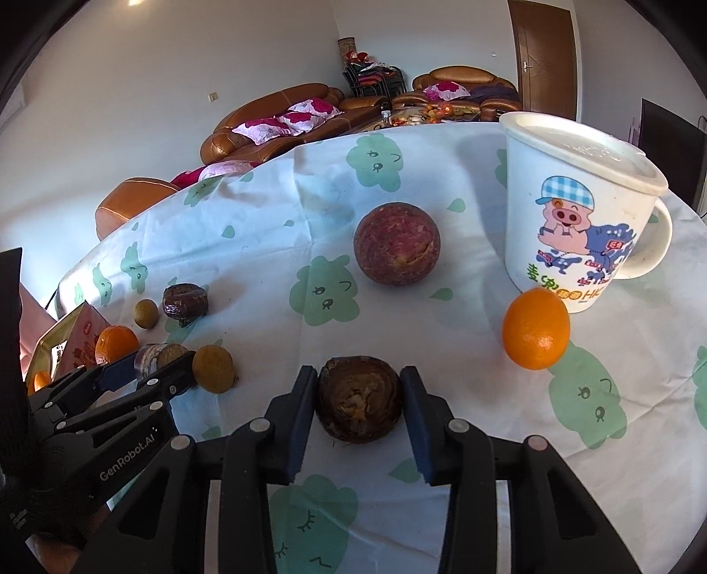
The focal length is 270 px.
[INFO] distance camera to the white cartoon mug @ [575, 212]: 8.3 centimetres
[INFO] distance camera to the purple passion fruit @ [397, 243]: 13.8 centimetres
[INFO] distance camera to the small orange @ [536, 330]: 10.1 centimetres
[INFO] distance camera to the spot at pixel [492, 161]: 18.2 centimetres
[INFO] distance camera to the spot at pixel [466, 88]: 230.2 centimetres
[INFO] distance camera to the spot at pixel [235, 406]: 13.4 centimetres
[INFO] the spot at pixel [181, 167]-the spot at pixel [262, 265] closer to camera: the spot at pixel [262, 265]
